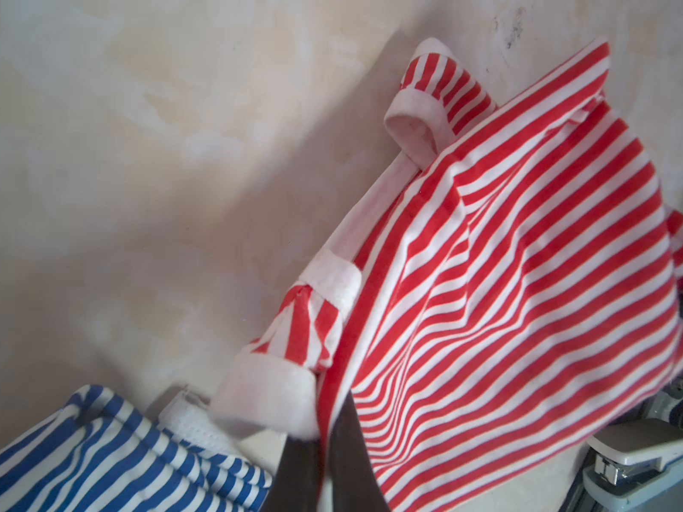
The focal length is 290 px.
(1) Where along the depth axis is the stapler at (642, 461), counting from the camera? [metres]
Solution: 0.264
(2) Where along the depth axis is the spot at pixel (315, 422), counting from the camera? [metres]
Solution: 0.075
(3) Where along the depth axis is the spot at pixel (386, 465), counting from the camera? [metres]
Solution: 0.162
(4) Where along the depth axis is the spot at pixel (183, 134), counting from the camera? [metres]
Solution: 0.115
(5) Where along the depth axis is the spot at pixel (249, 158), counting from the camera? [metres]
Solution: 0.128
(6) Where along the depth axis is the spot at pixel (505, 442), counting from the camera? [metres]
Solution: 0.166
